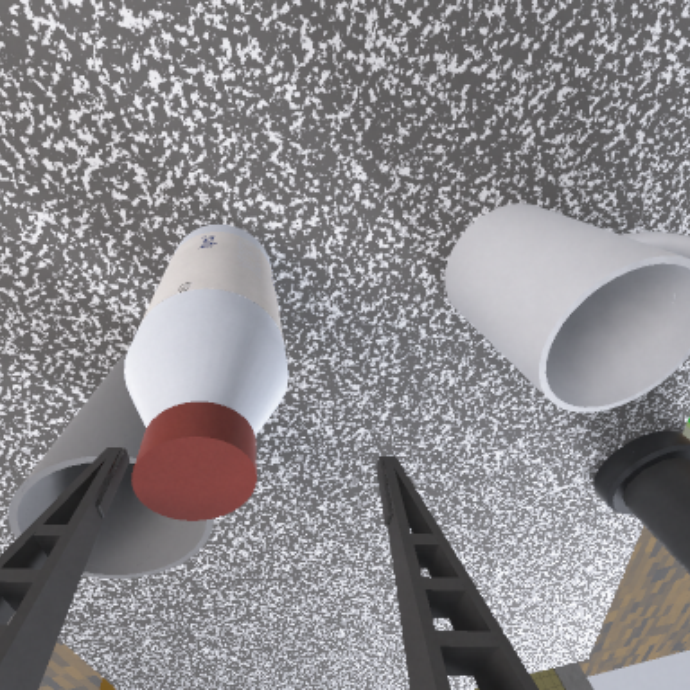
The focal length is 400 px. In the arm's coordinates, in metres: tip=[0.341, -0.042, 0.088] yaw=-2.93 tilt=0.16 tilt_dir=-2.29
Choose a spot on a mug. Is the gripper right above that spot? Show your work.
Mug: pixel (613, 329)
Going straight down, the gripper lands at: (254, 449)
Error right in the picture ≈ 0.185 m
Error up in the picture ≈ -0.004 m
Picture right, in the arm's axes = (cos(yaw), sin(yaw)) = (cos(-2.93), sin(-2.93)) = (-0.978, -0.210)
Picture up, in the arm's axes = (-sin(yaw), cos(yaw)) = (0.210, -0.978)
Move = error right × picture right + error up × picture up = 0.185 × (-0.978, -0.210) + (-0.004) × (0.210, -0.978) = (-0.182, -0.035) m
New position = tip + move = (0.341, -0.042) + (-0.182, -0.035) = (0.159, -0.077) m
Length of the move = √((-0.182)² + (-0.035)²) = 0.185 m
Lined up (within 0.02 m)? 0.185 ≥ 0.02, so no
